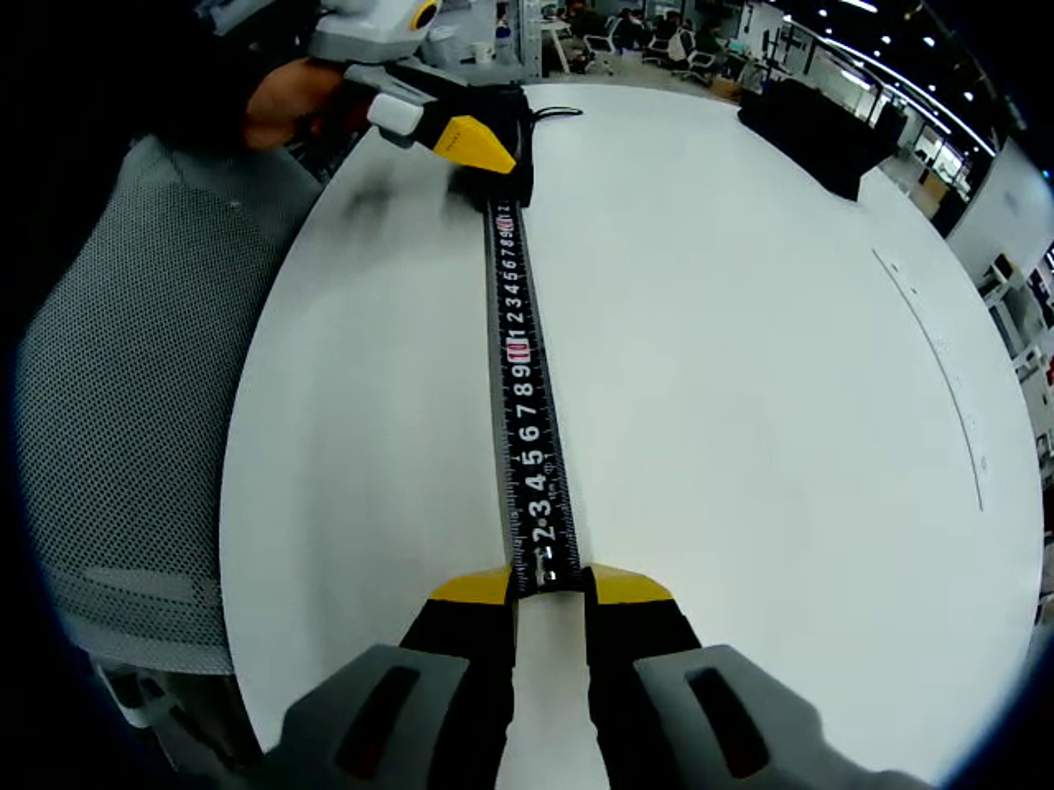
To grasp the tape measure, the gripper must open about 0.025 m.
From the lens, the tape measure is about 0.127 m away.
